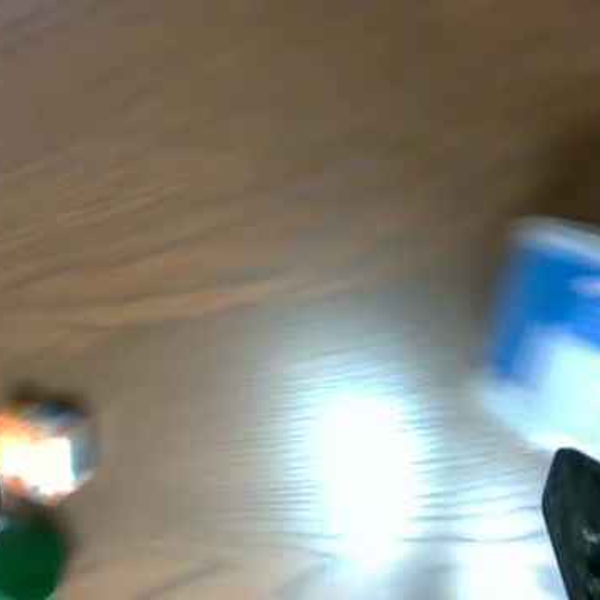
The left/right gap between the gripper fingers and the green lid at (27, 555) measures 18.8 cm left.
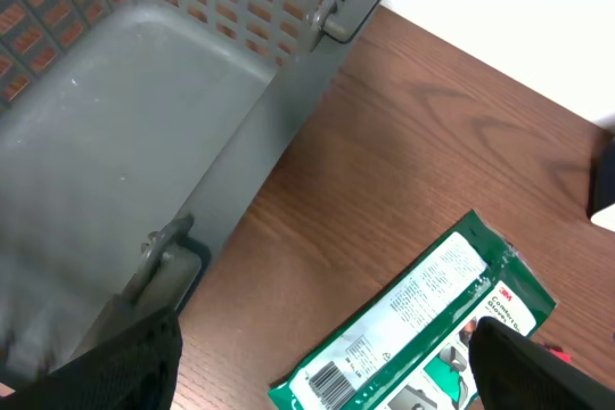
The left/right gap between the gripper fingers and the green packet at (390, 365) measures 6.7 cm right.
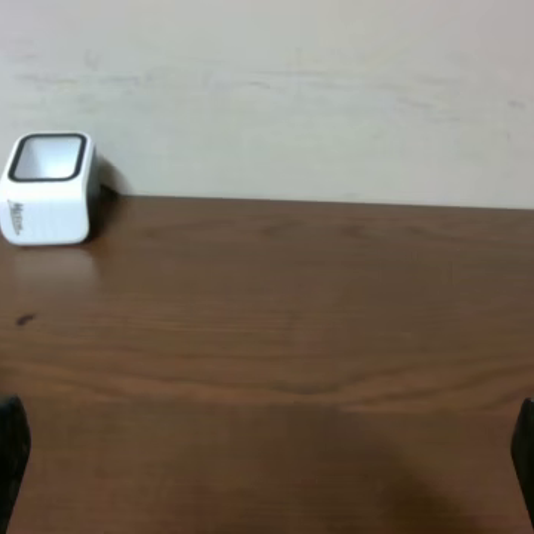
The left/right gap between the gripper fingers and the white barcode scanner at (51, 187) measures 21.4 cm left.
